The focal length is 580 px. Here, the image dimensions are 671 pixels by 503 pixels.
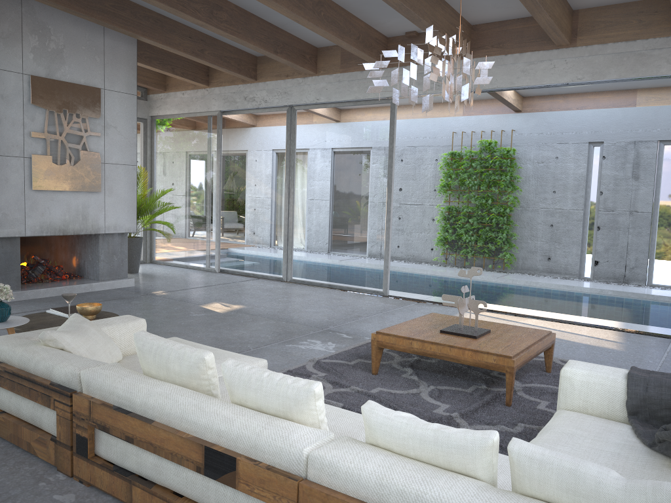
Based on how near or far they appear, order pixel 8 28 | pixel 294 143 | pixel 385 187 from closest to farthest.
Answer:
1. pixel 8 28
2. pixel 385 187
3. pixel 294 143

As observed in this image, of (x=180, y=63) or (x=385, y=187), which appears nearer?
(x=385, y=187)

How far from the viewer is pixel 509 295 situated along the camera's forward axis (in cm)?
897

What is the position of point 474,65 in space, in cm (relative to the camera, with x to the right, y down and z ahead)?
(170, -228, 710)

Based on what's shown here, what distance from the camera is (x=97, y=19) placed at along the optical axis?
685 centimetres

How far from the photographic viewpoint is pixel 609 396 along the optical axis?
2965 mm

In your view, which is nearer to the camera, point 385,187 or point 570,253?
point 385,187

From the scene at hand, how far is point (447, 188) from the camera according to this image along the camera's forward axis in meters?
11.7

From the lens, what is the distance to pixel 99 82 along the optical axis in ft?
24.9

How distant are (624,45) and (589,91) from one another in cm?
452

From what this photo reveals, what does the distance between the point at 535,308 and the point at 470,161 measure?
435cm

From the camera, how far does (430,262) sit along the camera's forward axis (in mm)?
12312

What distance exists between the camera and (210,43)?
27.2 feet

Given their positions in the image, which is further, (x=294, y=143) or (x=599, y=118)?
(x=599, y=118)

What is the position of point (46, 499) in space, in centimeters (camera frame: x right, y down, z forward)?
(-127, 109, 256)

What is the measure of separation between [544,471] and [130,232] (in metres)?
7.44

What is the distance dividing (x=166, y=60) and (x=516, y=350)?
727 cm

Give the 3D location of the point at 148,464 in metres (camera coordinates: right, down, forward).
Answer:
(-0.78, 0.89, 2.44)

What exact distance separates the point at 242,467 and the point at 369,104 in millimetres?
6755

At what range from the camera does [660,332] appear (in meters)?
6.43

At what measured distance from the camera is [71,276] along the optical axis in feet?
26.3

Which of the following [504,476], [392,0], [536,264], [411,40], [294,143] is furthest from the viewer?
[536,264]

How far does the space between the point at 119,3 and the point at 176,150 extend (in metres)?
3.56
